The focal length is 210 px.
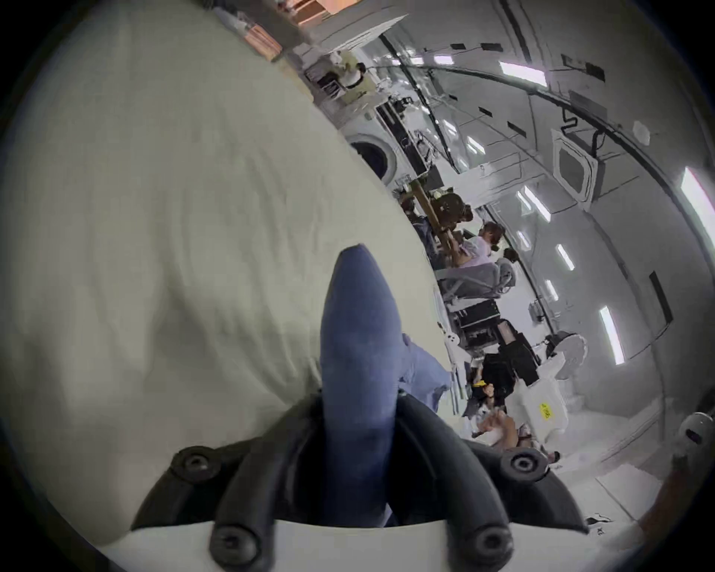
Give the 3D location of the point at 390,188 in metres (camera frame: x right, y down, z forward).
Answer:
(0.237, -0.706, 1.409)

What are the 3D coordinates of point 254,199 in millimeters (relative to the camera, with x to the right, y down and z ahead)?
(-115, -98, 206)

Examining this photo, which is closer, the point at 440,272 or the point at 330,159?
the point at 330,159

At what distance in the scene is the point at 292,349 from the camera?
0.605 ft

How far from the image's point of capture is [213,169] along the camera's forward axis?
163 millimetres

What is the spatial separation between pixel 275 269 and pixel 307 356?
0.092 m

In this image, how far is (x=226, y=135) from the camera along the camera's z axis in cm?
18.7

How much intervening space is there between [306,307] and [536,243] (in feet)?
29.558

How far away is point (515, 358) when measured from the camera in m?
0.268

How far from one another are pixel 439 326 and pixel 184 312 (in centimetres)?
84.2

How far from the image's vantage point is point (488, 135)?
5.412m

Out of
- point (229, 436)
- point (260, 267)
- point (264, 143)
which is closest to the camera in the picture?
point (229, 436)

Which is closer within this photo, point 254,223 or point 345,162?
point 254,223

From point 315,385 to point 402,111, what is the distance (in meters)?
2.723

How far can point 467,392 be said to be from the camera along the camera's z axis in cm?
77.4

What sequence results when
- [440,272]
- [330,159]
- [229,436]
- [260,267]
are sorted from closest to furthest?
[229,436] < [260,267] < [330,159] < [440,272]

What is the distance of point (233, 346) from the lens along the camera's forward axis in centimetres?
13.8

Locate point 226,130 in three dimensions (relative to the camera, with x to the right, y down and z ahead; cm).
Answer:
(-16.7, -20.0, 18.7)

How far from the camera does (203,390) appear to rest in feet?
0.342

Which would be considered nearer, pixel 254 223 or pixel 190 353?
pixel 190 353

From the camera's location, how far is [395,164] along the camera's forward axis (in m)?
1.240

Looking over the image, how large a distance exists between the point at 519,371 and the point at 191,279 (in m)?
0.420

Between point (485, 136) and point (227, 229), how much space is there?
8.940 m
